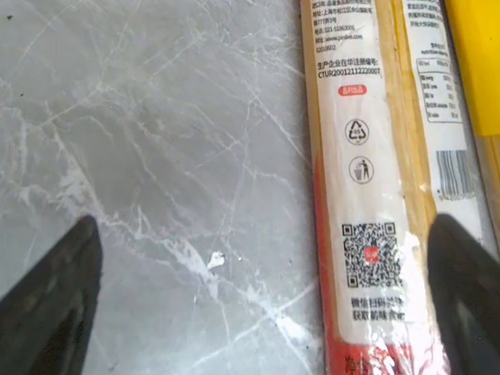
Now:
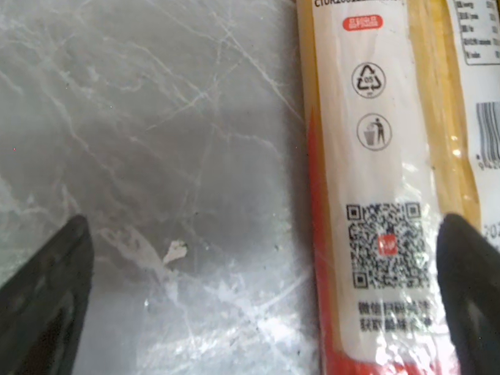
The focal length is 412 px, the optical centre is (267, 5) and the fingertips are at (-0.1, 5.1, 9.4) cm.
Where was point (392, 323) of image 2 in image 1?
[376, 314]
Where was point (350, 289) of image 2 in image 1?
[345, 288]
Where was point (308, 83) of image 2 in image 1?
[313, 134]
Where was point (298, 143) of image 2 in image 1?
[306, 180]
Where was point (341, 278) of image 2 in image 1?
[338, 280]
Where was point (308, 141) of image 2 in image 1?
[314, 180]
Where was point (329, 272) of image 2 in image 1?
[329, 276]
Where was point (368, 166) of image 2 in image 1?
[357, 196]
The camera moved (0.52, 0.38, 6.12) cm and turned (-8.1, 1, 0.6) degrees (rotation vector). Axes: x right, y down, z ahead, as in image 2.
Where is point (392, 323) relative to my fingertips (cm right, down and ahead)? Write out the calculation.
In image 1: (376, 314)
Lens distortion: small
Without the rotation = (376, 314) rotated by (8.1, -1, -0.6) degrees = (362, 229)
Shift in y = 229 - 323 = -94 px
Pixels from centre = 229 - 5 = 224 px
Depth = (focal length × move down - pixels from centre × move ahead) / shift = (412 × 0.38 - 224 × 6.12) / (-94) = (156.56 - 1370.88) / (-94) = -1214.32 / (-94) = 12.9 cm
Right of the camera ≈ 4.0 cm
Down from the camera ≈ 9.3 cm
From the fingertips = (right, down, depth) - fingertips = (4.0, 9.3, 12.9) - (-0.1, 5.1, 9.4) = (4.1, 4.2, 3.5) cm
Between the fingers? no
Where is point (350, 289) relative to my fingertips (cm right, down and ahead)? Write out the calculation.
In image 1: (345, 288)
Lens distortion: small
Without the rotation = (345, 288) rotated by (8.1, -1, -0.6) degrees = (334, 208)
Shift in y = 208 - 289 = -81 px
Pixels from centre = 208 - 5 = 203 px
Depth = (focal length × move down - pixels from centre × move ahead) / shift = (412 × 0.38 - 203 × 6.12) / (-81) = (156.56 - 1242.36) / (-81) = -1085.8 / (-81) = 13.4 cm
Right of the camera ≈ 2.7 cm
Down from the camera ≈ 8.7 cm
From the fingertips = (right, down, depth) - fingertips = (2.7, 8.7, 13.4) - (-0.1, 5.1, 9.4) = (2.8, 3.6, 4.0) cm
Between the fingers? no
